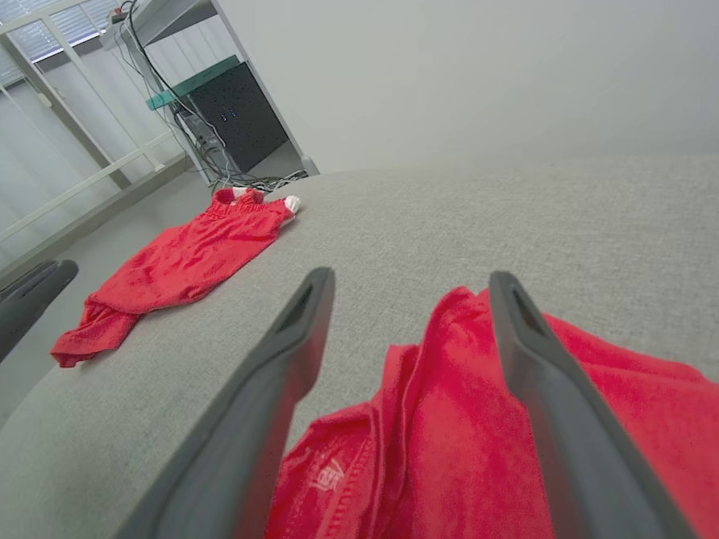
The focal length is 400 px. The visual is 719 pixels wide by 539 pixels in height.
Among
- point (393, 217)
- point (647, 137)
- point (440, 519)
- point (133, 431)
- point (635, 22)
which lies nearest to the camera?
point (440, 519)

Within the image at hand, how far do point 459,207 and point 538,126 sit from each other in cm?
38.2

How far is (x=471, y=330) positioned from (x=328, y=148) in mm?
930

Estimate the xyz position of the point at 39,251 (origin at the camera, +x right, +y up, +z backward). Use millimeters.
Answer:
(-1896, 108, -2562)

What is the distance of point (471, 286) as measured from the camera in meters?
0.24

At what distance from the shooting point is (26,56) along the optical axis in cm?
239.0

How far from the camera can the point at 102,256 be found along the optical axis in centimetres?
216.3

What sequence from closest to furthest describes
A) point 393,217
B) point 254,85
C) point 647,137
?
1. point 393,217
2. point 647,137
3. point 254,85

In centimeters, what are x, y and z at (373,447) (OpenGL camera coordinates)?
(0.5, -6.6, -14.7)

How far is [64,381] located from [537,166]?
19.59 inches

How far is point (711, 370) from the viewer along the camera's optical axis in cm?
13.8

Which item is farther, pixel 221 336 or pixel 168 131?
pixel 168 131

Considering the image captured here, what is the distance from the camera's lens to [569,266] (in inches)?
8.51

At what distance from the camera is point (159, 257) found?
48.7 centimetres

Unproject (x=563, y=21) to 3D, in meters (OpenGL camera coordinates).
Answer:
(0.267, 0.329, -0.473)

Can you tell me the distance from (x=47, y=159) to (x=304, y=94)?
2.46m

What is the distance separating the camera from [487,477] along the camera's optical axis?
12.5 cm

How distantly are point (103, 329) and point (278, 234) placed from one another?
0.635 feet

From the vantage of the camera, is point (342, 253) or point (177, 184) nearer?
point (342, 253)

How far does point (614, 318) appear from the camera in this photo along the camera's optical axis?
0.18 metres

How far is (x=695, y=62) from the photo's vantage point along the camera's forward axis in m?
0.40

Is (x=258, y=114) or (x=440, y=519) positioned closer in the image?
(x=440, y=519)

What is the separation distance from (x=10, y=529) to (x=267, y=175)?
1796 mm
